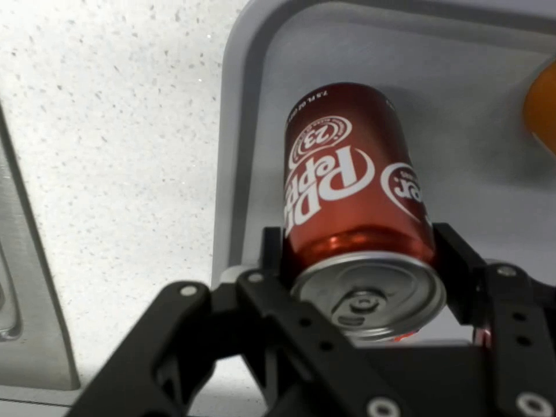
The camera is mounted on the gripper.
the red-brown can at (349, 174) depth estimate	6 inches
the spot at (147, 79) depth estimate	9 inches
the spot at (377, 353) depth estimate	4 inches
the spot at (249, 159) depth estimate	10 inches
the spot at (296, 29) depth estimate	9 inches
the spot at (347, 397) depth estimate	3 inches
